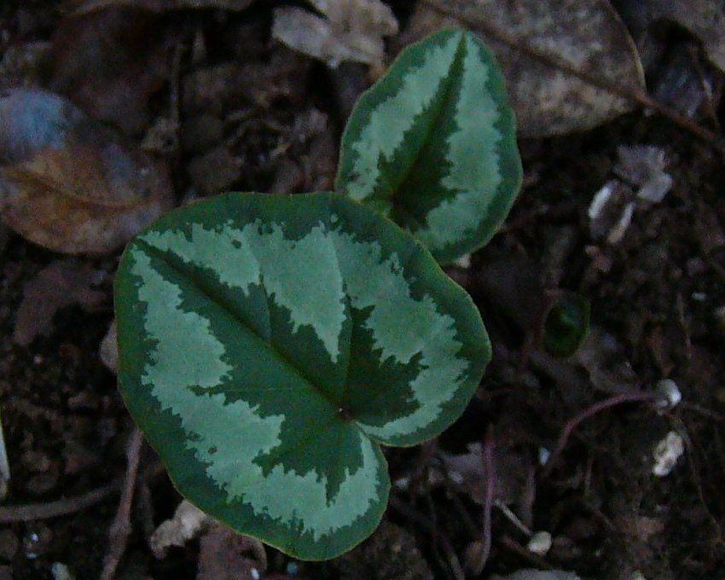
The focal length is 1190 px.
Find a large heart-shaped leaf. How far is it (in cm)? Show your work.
Pixel: (289, 360)
Endpoints: (146, 232), (409, 444)
Size in the image = √((409 - 146)² + (444 - 232)²) = 338 px
Real size ≈ 4.7 cm
Depth = focal length × real size / size in the image = 1190 × 4.7 / 338 = 16.5 cm
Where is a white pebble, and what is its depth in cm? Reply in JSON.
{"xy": [667, 454], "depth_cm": 19.3}
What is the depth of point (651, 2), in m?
0.208
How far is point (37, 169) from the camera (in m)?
0.188
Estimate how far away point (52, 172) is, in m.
0.189
